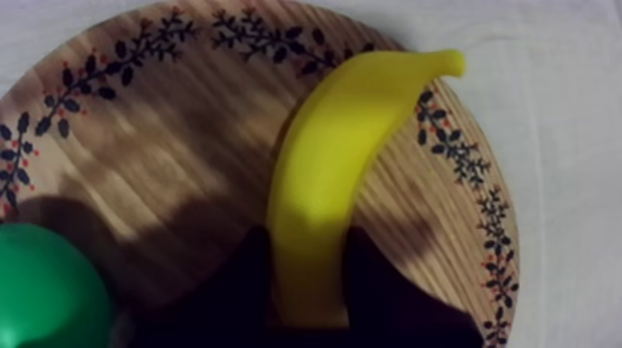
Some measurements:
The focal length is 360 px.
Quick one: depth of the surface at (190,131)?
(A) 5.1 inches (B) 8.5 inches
A
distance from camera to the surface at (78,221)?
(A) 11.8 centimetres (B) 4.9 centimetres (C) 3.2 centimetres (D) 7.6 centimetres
A
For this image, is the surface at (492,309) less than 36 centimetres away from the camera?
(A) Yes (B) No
A
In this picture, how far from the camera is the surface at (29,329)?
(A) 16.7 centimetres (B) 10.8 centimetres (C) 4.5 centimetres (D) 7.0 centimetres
D
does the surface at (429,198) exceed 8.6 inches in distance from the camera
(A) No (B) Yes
A
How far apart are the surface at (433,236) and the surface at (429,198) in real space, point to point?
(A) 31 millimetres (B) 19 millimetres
B
